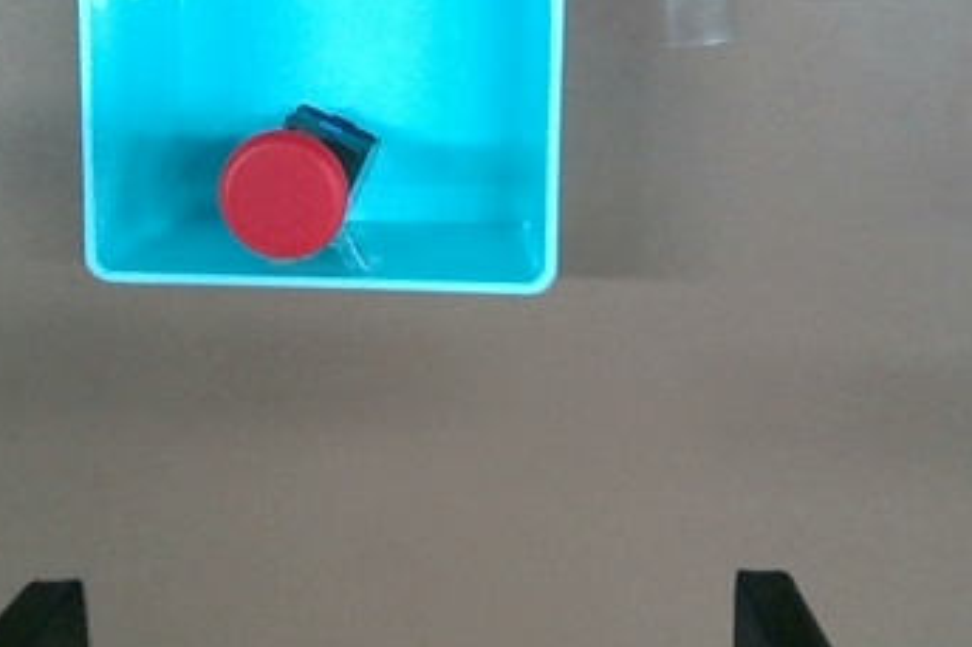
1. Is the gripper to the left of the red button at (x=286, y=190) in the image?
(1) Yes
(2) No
2
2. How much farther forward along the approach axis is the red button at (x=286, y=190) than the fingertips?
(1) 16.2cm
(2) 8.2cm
1
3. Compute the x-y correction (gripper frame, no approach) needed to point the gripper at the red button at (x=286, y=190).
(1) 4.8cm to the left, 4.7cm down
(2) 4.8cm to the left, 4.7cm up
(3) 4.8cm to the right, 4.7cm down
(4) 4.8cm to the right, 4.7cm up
2
